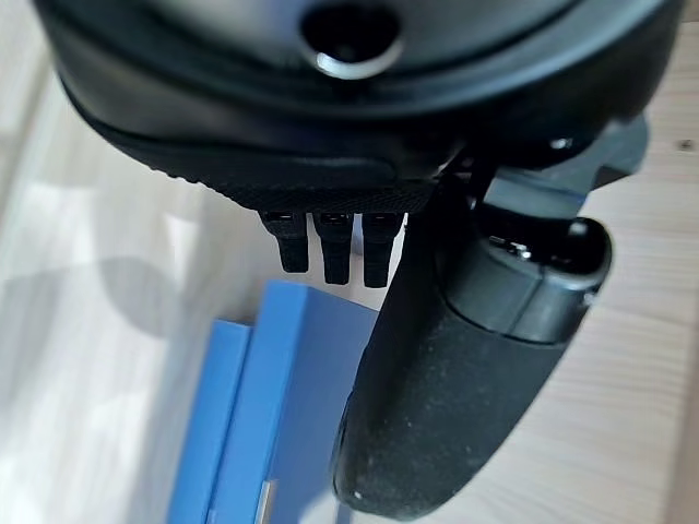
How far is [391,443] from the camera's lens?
8.6 cm

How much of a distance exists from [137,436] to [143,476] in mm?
33

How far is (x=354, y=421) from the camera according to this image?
0.097 meters

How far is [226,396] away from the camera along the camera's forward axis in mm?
255

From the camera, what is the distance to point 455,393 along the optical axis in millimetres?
74

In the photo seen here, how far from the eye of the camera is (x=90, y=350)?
187 millimetres

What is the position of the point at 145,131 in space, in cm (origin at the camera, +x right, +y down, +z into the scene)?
(-3.4, -2.2, 5.2)

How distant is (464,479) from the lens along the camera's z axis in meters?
0.088

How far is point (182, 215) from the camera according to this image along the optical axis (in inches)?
8.99

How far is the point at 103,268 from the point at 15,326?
0.153 ft

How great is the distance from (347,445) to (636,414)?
1.130 ft

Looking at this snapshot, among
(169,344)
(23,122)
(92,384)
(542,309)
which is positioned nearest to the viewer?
(542,309)

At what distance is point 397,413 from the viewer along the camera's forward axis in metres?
0.081

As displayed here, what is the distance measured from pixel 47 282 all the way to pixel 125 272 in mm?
37

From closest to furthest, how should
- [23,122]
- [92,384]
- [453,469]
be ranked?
[453,469] < [23,122] < [92,384]

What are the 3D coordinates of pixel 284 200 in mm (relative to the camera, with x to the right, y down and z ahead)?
(-20, -18, 81)

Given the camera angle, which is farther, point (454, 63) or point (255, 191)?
point (255, 191)

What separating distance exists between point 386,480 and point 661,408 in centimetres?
34.5

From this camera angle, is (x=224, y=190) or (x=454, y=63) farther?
(x=224, y=190)

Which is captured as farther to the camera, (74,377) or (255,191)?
(74,377)

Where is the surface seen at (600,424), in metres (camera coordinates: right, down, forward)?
(0.229, 0.145, 0.320)

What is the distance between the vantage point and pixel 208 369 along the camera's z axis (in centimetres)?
26.2

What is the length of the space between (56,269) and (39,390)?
63 millimetres
